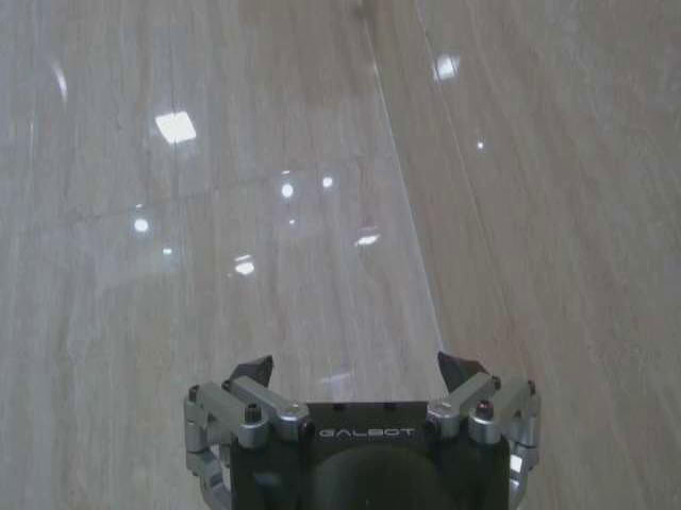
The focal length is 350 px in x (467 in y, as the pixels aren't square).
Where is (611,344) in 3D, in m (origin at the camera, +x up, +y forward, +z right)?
(-0.055, 0.295, 0.232)

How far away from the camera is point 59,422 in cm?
54.7

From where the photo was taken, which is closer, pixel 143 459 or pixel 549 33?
pixel 549 33

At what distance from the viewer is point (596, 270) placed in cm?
29.9

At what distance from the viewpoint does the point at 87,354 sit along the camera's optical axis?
0.57 metres

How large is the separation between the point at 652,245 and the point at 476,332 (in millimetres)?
302

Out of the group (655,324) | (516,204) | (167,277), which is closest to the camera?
(655,324)

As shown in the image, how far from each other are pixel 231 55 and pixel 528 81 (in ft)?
2.04

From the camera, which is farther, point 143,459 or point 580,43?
point 143,459

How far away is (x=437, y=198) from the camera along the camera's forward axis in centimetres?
60.6

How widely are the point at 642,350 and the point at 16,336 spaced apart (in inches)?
33.13

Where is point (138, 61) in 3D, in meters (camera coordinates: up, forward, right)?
(0.319, 0.731, -0.433)

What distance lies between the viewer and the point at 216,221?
0.65m

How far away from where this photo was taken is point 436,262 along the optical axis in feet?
2.12

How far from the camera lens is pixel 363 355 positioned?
0.63 metres

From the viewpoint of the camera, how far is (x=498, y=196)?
0.43 m

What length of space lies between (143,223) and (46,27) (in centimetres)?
42.4

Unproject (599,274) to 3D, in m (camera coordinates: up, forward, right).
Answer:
(-0.009, 0.297, 0.223)

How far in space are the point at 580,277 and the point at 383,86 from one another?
0.55 metres

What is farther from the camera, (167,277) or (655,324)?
(167,277)

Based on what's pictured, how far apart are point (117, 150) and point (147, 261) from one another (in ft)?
0.65

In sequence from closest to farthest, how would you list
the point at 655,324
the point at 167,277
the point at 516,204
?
1. the point at 655,324
2. the point at 516,204
3. the point at 167,277

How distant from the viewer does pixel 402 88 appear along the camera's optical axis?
0.68 meters
